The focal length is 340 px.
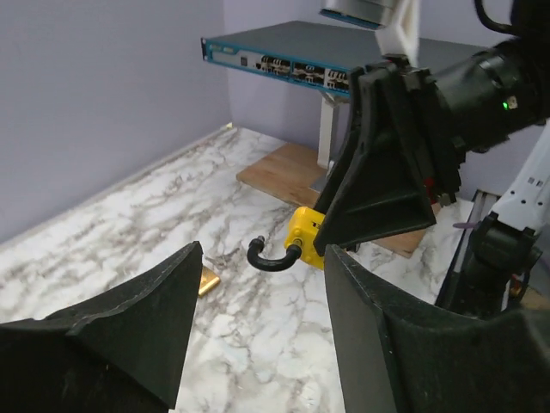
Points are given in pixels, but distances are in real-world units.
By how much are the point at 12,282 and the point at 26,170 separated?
214 millimetres

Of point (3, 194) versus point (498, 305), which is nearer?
point (498, 305)

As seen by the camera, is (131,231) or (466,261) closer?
(466,261)

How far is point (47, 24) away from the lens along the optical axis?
1.926 feet

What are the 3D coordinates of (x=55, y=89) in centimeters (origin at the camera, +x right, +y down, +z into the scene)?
(-42.3, -23.0, 63.4)

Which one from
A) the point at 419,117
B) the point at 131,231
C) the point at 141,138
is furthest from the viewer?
the point at 141,138

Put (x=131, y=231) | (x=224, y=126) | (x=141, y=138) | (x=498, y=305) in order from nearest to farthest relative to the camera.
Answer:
1. (x=498, y=305)
2. (x=131, y=231)
3. (x=141, y=138)
4. (x=224, y=126)

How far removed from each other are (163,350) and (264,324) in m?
0.437

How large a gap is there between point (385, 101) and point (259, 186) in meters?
0.617

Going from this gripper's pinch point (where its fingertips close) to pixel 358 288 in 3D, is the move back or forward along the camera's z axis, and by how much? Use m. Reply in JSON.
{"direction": "back", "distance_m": 0.054}

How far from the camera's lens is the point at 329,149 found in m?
0.731

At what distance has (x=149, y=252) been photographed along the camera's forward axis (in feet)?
2.079

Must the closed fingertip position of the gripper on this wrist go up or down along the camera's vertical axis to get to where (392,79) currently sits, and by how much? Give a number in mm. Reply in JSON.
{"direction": "up", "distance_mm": 89}

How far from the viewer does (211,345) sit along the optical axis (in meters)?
0.486

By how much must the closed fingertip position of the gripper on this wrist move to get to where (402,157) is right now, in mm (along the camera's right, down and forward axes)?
(82, -51, 54)

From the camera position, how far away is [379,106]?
0.192 meters

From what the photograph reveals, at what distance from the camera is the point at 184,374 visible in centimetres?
45.3

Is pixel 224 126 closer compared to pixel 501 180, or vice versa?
pixel 501 180

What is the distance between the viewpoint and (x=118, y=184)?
0.814 m

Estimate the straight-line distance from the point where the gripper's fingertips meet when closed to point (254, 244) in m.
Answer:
0.082

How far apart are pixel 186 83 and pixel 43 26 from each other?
0.358 metres

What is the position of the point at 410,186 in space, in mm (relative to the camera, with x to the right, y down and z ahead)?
(84, -15, 211)

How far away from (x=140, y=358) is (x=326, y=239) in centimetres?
16.6

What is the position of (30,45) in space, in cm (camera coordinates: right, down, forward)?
(-42.7, -28.6, 57.6)

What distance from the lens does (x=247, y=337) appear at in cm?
49.7

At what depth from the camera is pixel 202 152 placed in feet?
3.078

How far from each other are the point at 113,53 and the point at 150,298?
0.774m
